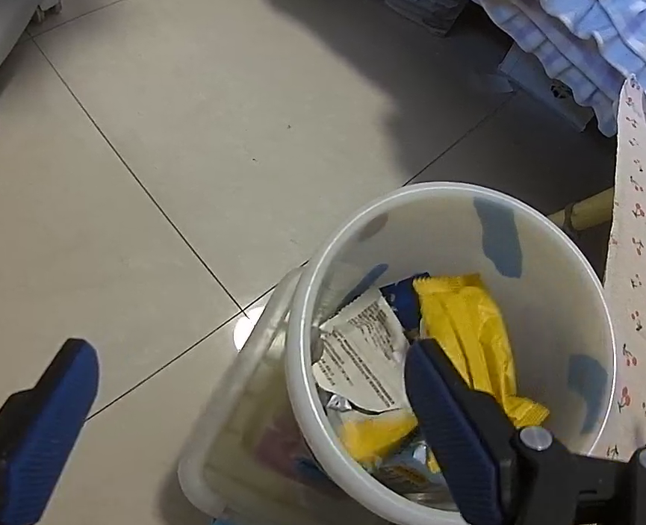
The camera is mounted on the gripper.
The point at <216, 296>: more than 73 centimetres from the lens or not? Return JSON.
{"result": false}

The point at <339, 512>: more than 60 centimetres from the lens or not? Return JSON.
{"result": false}

The point at <405, 41>: more than 40 centimetres from the lens or not? Return JSON.
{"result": true}

The point at <257, 494>: more than 14 centimetres from the lens or not? Return JSON.
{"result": true}

The point at <607, 371>: more than 44 centimetres from the lens or not? Return JSON.
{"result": false}

The point at <279, 367>: more than 70 centimetres from the lens or not? Return JSON.
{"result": false}

What's the depth to the point at <110, 346>? In cm, please. Return JSON.
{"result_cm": 45.6}

Find the real distance, not the image one, between the point at <607, 371> and the point at <339, 512>. In cm, please. Return JSON.
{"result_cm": 23.6}

